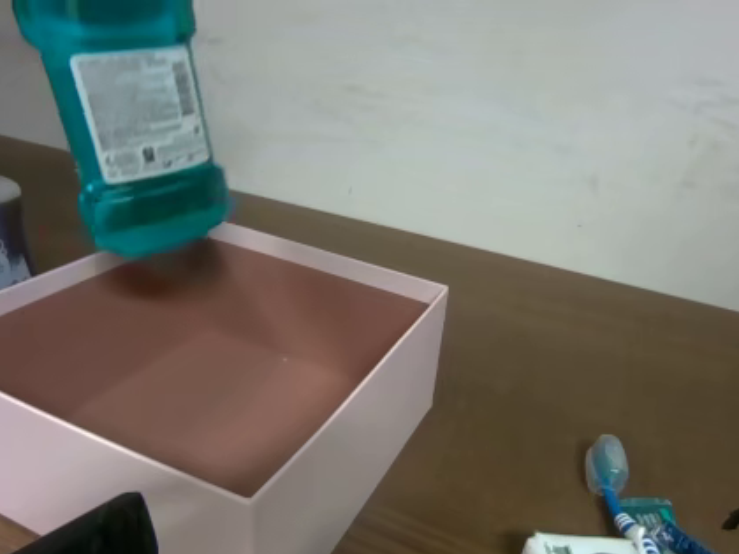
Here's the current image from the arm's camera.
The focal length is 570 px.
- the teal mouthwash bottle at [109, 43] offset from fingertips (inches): left by 6; up by 3; forward by 8
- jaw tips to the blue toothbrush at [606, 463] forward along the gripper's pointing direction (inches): 8
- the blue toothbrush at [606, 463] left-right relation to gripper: right
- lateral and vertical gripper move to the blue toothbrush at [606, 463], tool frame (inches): right by 4; down by 6
